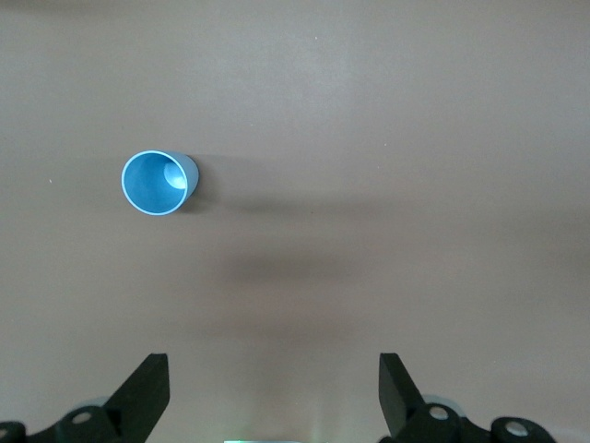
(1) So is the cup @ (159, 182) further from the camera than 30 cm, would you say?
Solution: Yep
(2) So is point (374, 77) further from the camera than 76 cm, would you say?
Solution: Nope
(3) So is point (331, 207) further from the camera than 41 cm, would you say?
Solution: Yep
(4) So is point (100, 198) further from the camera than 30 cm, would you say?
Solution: Yep
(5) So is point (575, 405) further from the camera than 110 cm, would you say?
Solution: Nope
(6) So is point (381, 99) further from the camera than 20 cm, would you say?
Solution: Yep
